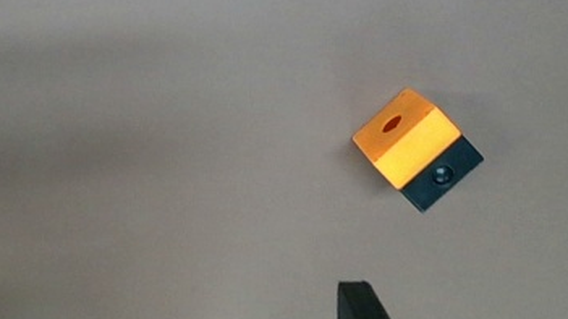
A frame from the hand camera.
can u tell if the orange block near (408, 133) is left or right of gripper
The answer is right.
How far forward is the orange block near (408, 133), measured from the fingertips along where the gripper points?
Looks like 14.1 in.
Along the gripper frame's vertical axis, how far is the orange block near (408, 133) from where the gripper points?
You'd move 1.5 in down.
